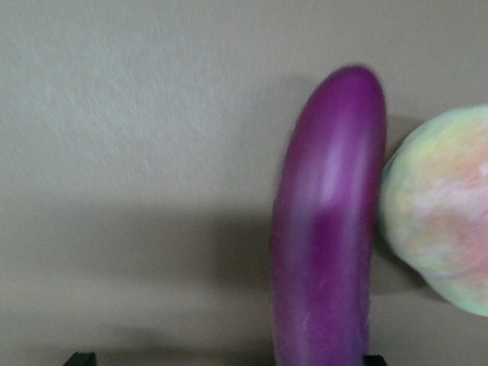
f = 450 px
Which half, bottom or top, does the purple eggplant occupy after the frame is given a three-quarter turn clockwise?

top

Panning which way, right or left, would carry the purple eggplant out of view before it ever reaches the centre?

left

